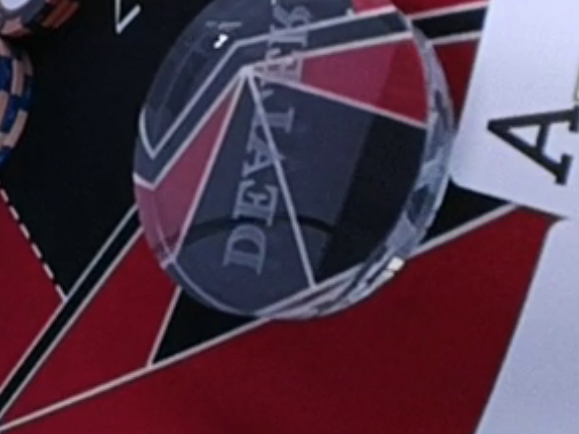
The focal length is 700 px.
front-most of the surface at (95, 7), the surface at (350, 170)	the surface at (350, 170)
camera proximity the surface at (89, 328) vs the surface at (325, 398)	the surface at (325, 398)
the surface at (206, 344) camera distance	5 inches
